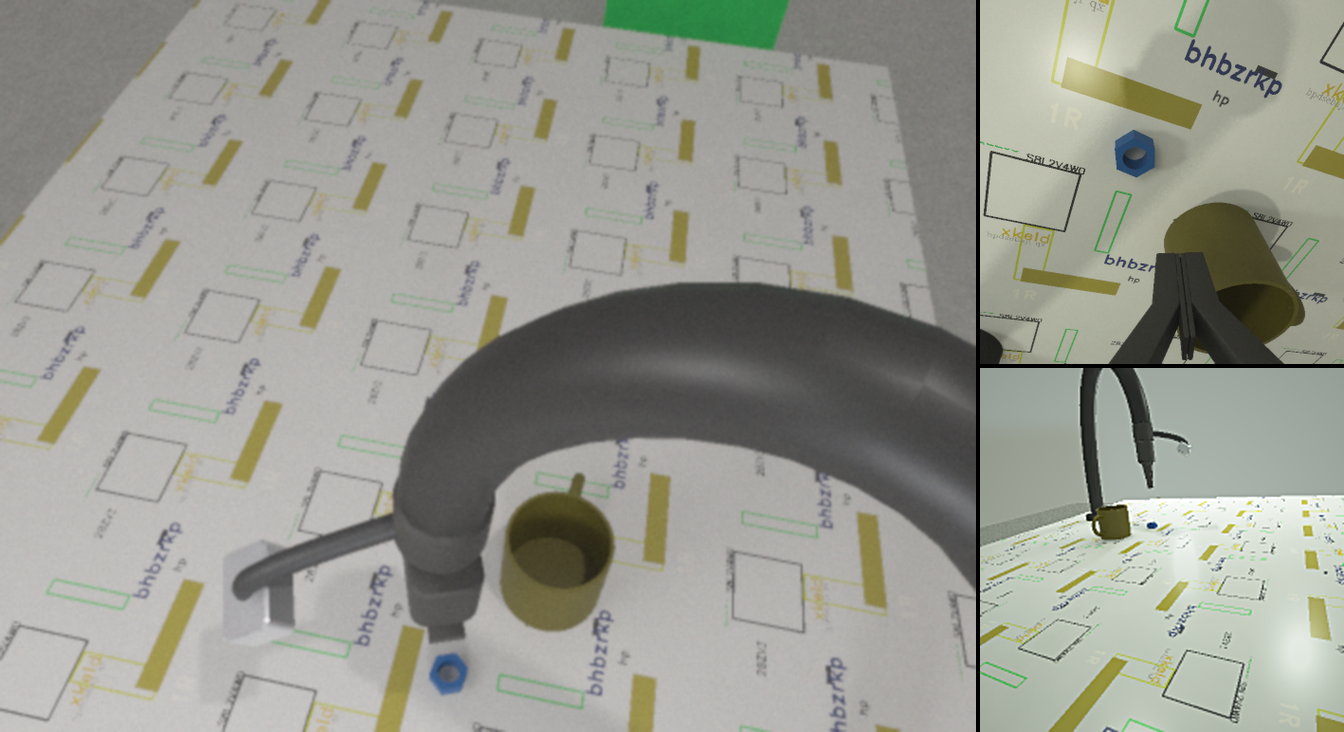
The camera is separated from the mug seen at (1238, 265) by 192 millimeters.
A straight line from the mug seen at (1238, 265) to the nut seen at (1134, 164) would be 94 millimeters long.
In camera coordinates, the nut seen at (1134, 164) has a depth of 211 millimeters.
The range from the camera to the point at (1296, 33) is 183 millimeters.
How much farther the point at (1276, 305) is than the point at (1181, 4) from the camera: 59 millimeters.
The point at (1055, 51) is at a depth of 174 millimeters.
By my estimate, the point at (1070, 244) is 254 millimeters from the camera.
Looking through the camera, the point at (1028, 154) is about 206 millimeters away.
